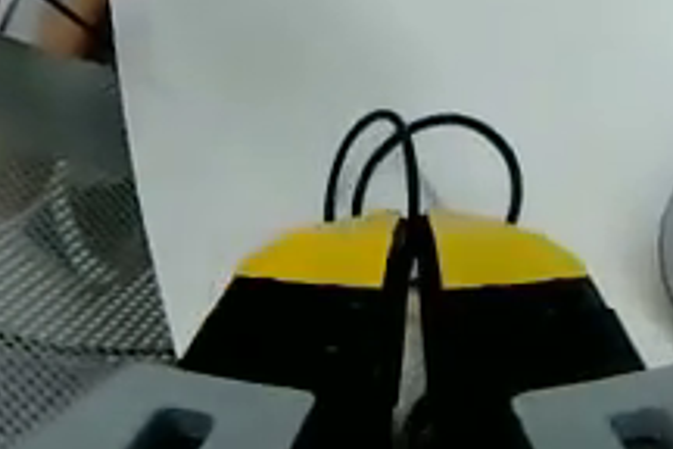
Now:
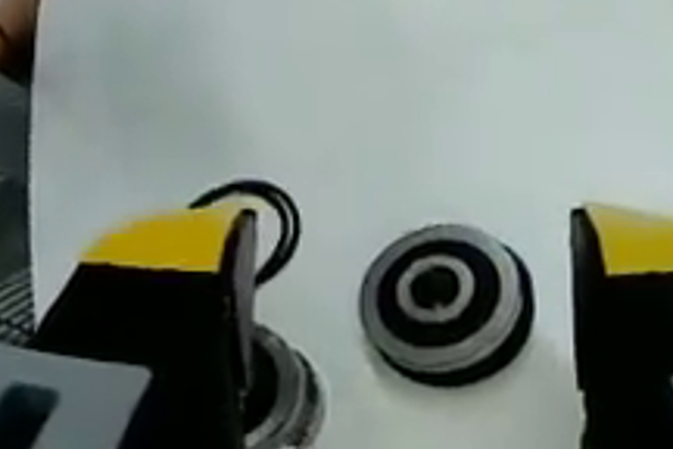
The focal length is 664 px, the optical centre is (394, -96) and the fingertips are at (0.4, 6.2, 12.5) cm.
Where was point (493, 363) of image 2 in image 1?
out of view
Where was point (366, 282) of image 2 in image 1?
[664, 229]
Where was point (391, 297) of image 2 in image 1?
out of view
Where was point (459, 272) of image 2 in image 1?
out of view
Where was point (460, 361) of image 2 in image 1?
out of view
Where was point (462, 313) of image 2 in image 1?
out of view
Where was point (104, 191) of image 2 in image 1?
[226, 179]
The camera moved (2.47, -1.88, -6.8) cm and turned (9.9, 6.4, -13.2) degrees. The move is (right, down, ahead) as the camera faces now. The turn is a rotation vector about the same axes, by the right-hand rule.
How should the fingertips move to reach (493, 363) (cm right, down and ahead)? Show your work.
Match in image 1: out of view, so can't triangulate
Estimated depth ~ 13.3 cm
Right of the camera ~ 2.4 cm
Down from the camera ~ 11.2 cm
Offset = (right, down, depth) - fingertips = (2.4, 11.2, 13.3) - (0.4, 6.2, 12.5) = (2.0, 5.0, 0.8) cm
Between the fingers? no
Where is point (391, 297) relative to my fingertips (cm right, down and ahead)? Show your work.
Match in image 1: out of view, so can't triangulate
Estimated depth ~ 14.6 cm
Right of the camera ~ -0.1 cm
Down from the camera ~ 9.9 cm
Offset = (right, down, depth) - fingertips = (-0.1, 9.9, 14.6) - (0.4, 6.2, 12.5) = (-0.5, 3.7, 2.1) cm
Between the fingers? no
